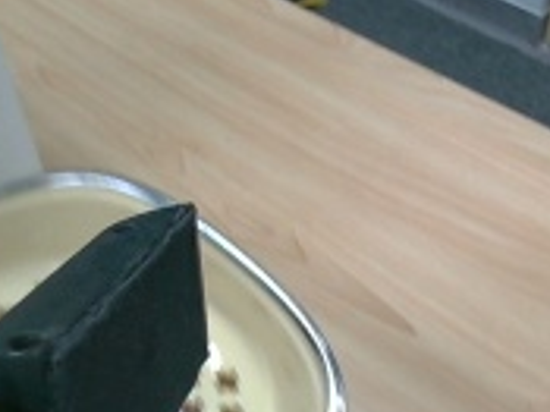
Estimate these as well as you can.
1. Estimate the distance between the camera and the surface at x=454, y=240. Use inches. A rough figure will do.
15 inches
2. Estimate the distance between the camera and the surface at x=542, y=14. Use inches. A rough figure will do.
61 inches
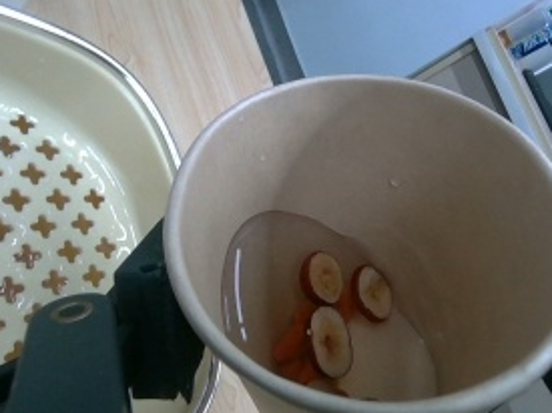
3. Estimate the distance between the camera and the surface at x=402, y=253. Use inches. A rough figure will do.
5 inches
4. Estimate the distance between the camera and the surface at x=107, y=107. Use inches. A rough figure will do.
6 inches
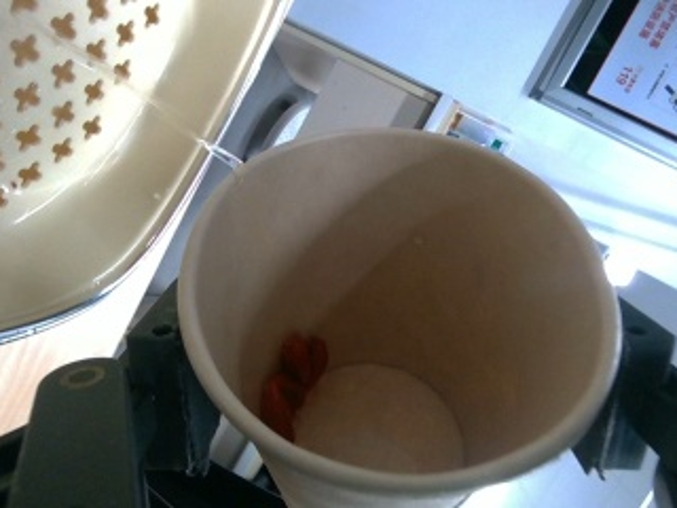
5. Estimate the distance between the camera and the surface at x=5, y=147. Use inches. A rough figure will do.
4 inches
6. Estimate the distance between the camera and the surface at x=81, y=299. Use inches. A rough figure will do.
5 inches
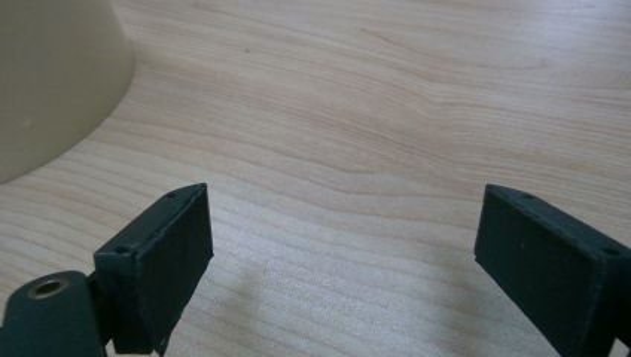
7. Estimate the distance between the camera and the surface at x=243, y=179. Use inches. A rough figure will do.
5 inches
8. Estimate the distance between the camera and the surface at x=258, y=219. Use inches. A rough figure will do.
5 inches
